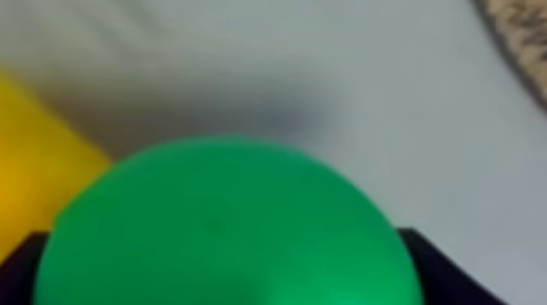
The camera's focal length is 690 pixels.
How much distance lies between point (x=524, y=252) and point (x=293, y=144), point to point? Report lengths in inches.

about 5.6 inches

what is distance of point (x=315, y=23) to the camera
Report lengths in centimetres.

about 35.9 centimetres

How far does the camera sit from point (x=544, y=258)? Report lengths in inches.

about 14.2 inches

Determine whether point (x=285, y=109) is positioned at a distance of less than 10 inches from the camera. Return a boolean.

false

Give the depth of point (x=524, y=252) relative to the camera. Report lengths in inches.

about 14.2 inches

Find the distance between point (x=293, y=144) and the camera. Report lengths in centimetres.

about 37.2 centimetres

